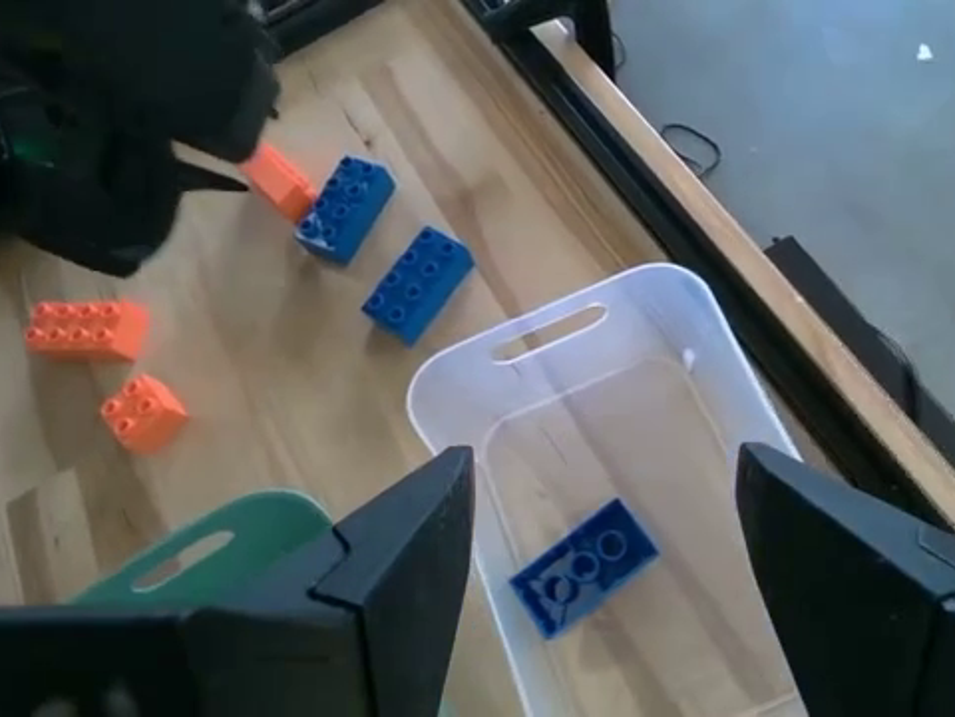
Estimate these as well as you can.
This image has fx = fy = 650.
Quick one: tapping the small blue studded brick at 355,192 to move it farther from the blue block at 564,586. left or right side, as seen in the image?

right

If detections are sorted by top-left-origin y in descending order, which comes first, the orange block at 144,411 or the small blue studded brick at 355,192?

the orange block

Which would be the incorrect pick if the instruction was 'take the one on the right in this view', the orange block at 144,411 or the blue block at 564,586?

the orange block

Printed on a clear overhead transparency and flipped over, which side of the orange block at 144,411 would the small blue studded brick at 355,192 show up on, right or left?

left

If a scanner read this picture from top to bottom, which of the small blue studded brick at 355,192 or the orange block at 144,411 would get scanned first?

the small blue studded brick

